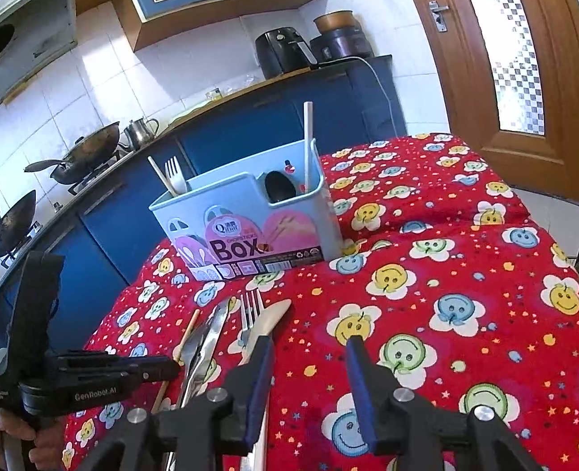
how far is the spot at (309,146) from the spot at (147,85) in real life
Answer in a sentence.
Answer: distance from the spot at (147,85) to the spot at (309,146) is roughly 127.5 cm
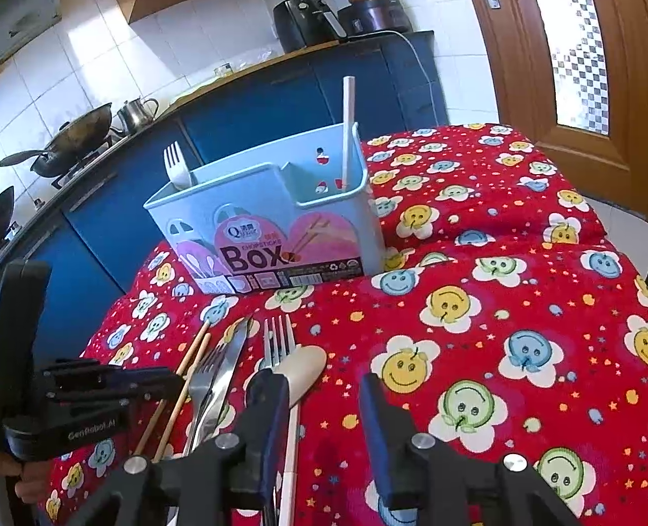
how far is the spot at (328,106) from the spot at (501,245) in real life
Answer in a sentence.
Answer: distance from the spot at (501,245) to the spot at (328,106) is roughly 92.7 cm
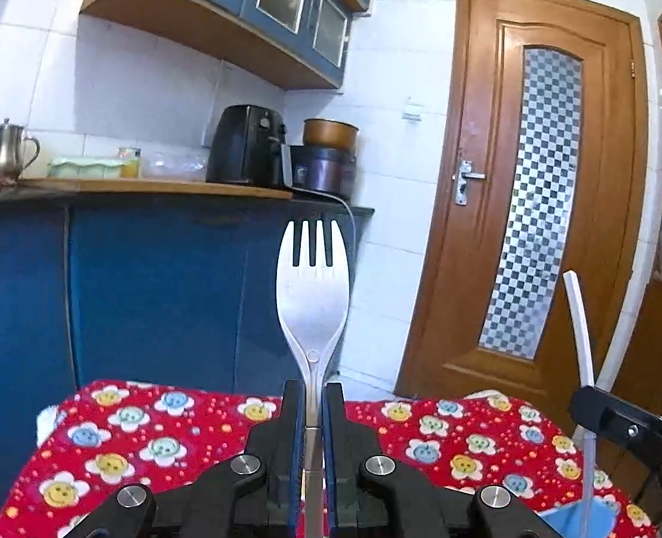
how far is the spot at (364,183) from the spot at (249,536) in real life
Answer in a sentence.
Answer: distance from the spot at (249,536) to the spot at (364,183) is roughly 157.2 cm
